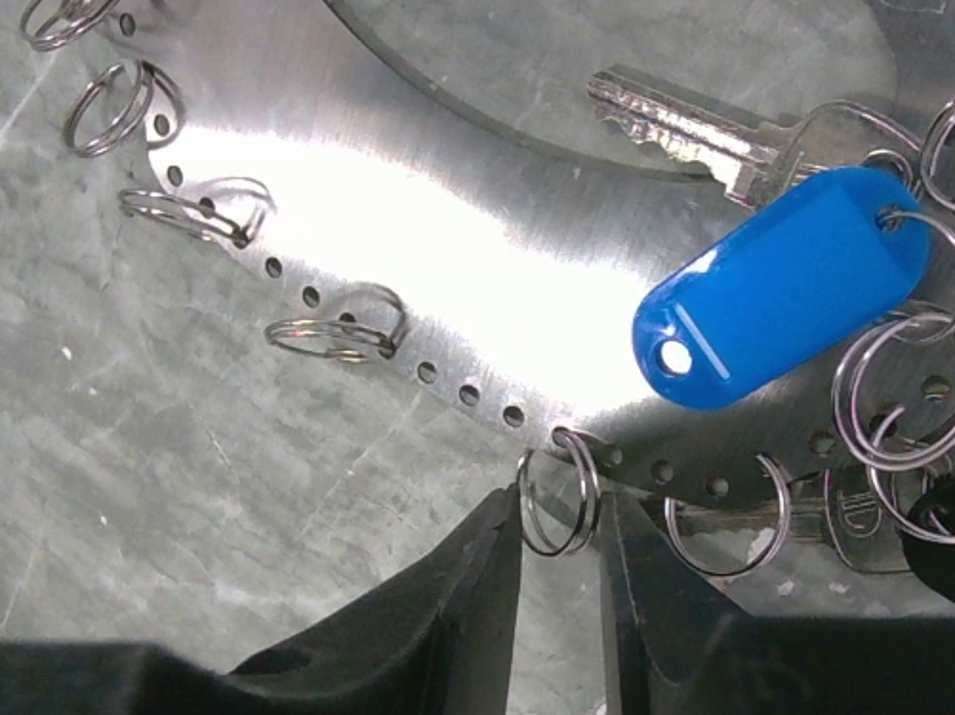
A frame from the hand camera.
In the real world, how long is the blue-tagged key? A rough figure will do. around 2 inches
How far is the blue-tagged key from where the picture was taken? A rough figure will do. around 5 inches
